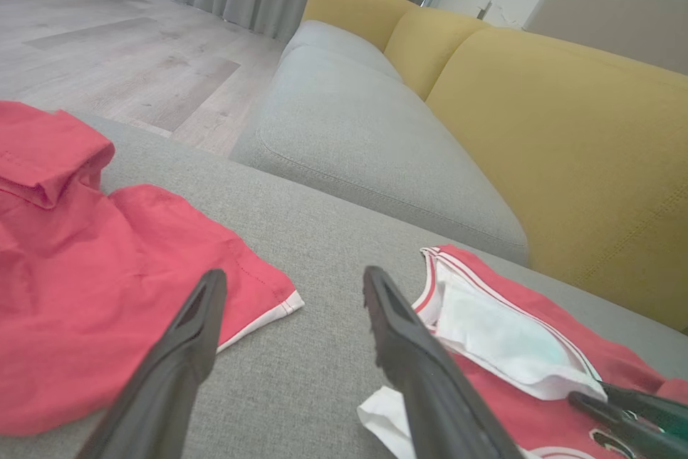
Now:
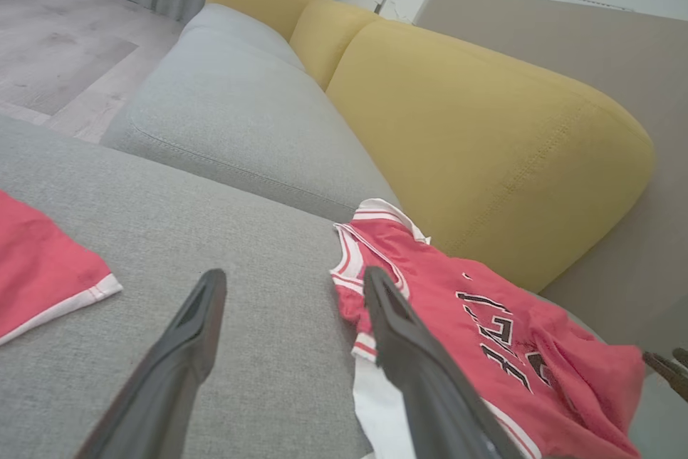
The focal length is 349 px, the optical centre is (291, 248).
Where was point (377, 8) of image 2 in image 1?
[481, 13]
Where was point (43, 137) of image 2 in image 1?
[206, 159]
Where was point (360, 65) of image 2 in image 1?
[467, 75]
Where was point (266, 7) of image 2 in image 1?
[361, 20]
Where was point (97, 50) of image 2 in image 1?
[206, 71]
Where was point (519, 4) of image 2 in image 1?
[656, 5]
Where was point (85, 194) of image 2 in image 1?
[253, 214]
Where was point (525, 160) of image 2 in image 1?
[678, 183]
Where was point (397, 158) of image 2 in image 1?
[512, 174]
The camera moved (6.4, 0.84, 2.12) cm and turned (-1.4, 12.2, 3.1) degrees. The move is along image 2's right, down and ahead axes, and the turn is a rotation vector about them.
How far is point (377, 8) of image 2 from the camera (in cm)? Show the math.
Same point in image 1: (481, 13)
Lens distortion: too large to triangulate
Estimated depth ≈ 201.7 cm
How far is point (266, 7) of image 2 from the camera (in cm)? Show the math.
Same point in image 1: (361, 20)
Lens distortion: small
Corrected for the turn = (361, 20) rotated by (1.4, -12.2, -3.1) degrees = (274, 10)
Disparity in x = 274 - 266 = 8 px, too small to triangulate
Estimated depth ≈ 236.0 cm
